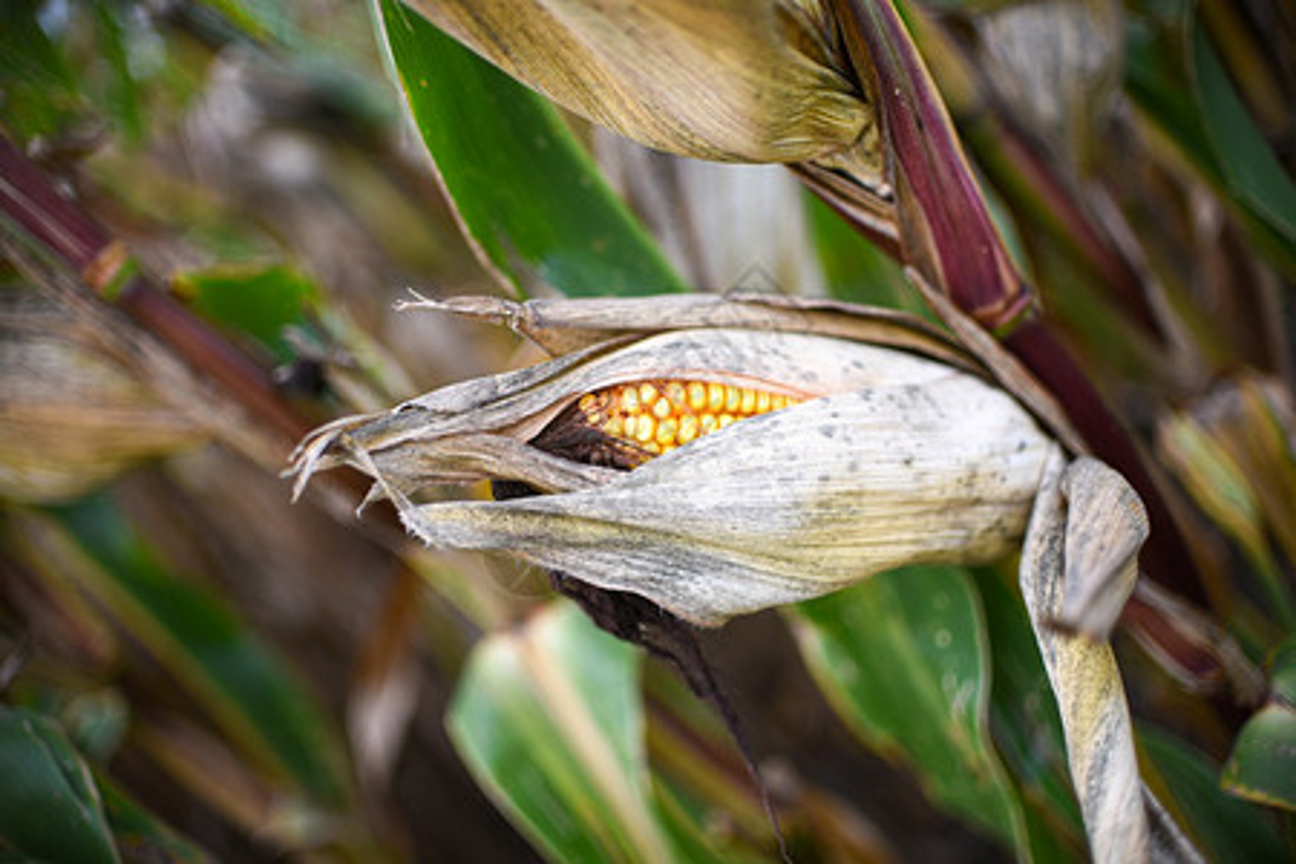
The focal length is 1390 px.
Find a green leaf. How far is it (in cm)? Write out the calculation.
Location: (203, 649)
Edge pixels: (61, 508), (341, 787)
Apparent span = sqrt((341 - 61)^2 + (787 - 508)^2) = 395 px
Physical span ≈ 19.6 cm
Distance = focal length * physical span / apparent span = 1390 * 19.6 / 395 = 69.0 cm
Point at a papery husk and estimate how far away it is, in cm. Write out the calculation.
Location: (735, 479)
Edge pixels: (298, 468), (1041, 473)
Apparent span = sqrt((1041 - 298)^2 + (473 - 468)^2) = 743 px
Physical span ≈ 19.4 cm
Distance = focal length * physical span / apparent span = 1390 * 19.4 / 743 = 36.3 cm
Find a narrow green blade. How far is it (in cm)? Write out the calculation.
Location: (917, 684)
Edge pixels: (856, 586), (1018, 848)
Apparent span = sqrt((1018 - 856)^2 + (848 - 586)^2) = 308 px
Physical span ≈ 11.1 cm
Distance = focal length * physical span / apparent span = 1390 * 11.1 / 308 = 50.1 cm
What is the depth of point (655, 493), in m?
0.35
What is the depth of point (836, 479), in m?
0.36
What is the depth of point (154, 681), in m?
0.79
